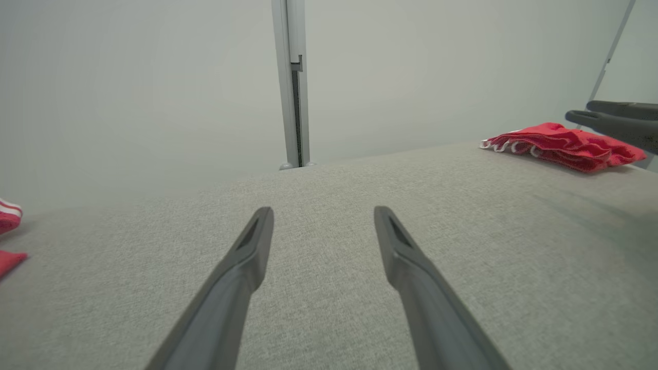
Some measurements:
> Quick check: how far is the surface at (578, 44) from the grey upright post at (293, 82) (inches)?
Approximately 35.7in.
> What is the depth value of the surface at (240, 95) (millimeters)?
About 580mm.
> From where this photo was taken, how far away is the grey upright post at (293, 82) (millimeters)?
Approximately 610mm.
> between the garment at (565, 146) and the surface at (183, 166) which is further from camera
The surface at (183, 166).
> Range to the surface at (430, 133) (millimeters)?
I'd say 769mm.
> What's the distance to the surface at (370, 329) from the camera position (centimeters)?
15.2cm.
